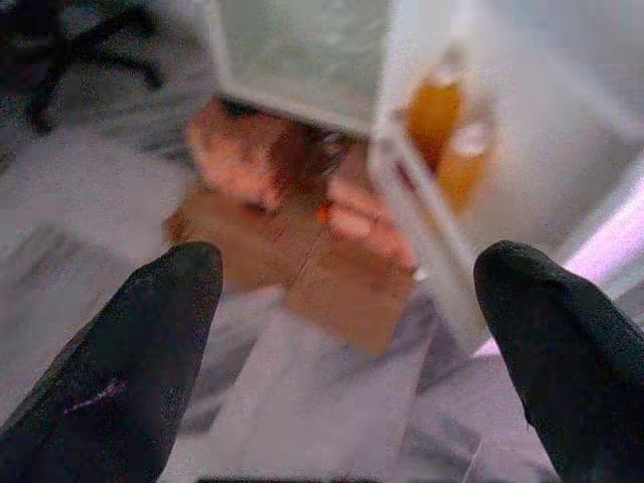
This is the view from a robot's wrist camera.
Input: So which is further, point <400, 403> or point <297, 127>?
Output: point <297, 127>
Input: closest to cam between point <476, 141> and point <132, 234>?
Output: point <476, 141>
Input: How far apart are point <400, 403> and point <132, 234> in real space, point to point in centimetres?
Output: ~71.4 cm
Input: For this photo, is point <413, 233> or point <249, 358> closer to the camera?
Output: point <413, 233>
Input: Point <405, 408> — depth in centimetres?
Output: ~77.3 cm
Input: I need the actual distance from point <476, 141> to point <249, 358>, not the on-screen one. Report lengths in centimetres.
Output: ~59.7 cm
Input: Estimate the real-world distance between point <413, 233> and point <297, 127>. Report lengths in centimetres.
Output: ~46.8 cm
